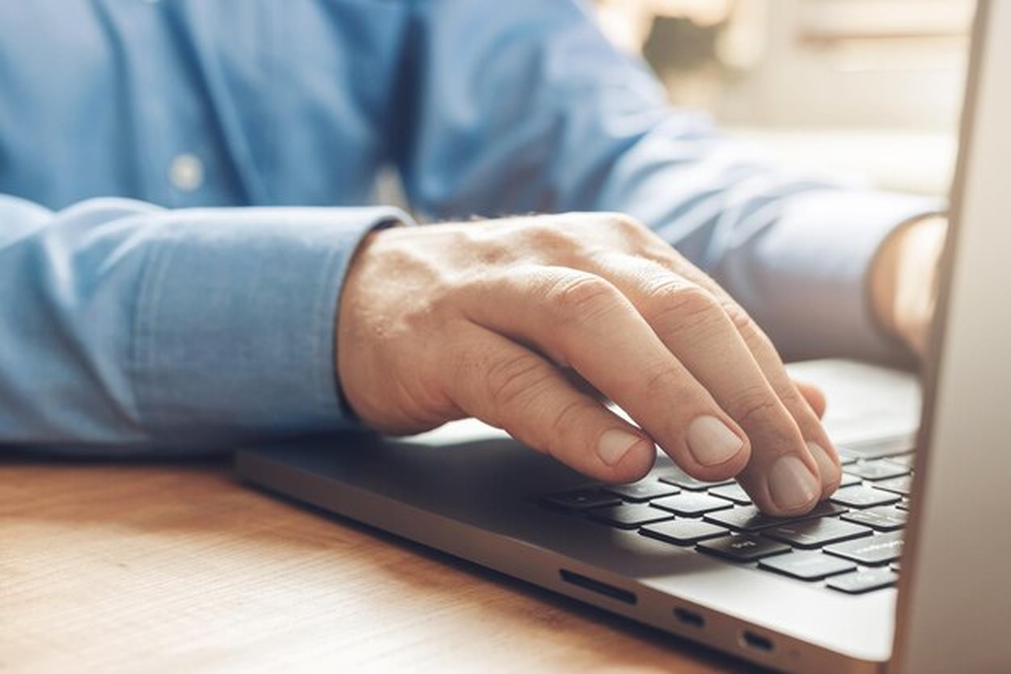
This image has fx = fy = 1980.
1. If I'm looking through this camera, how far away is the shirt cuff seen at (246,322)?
Approx. 618 mm
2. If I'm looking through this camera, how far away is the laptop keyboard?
Approx. 481 mm
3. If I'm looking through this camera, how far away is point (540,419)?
Approx. 526 mm
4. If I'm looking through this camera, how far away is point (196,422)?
Approx. 616 mm
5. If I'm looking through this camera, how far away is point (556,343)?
Approx. 528 mm
